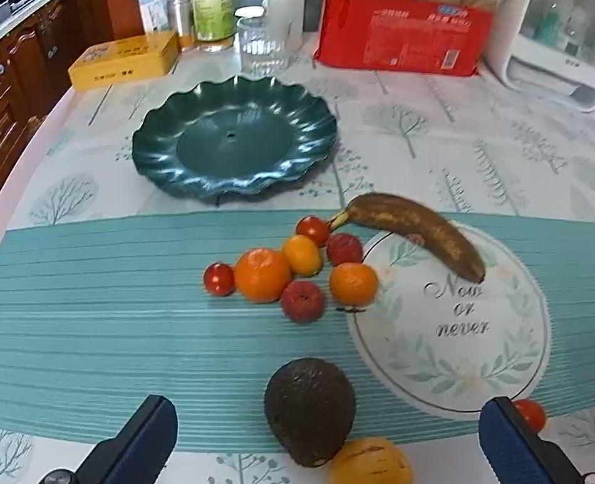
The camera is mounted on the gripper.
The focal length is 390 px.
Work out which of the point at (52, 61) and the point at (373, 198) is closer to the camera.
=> It's the point at (373, 198).
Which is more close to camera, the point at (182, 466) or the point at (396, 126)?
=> The point at (182, 466) is closest.
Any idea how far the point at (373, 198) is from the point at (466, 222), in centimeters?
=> About 11.3 centimeters apart.
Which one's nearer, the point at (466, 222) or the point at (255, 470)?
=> The point at (255, 470) is closest.
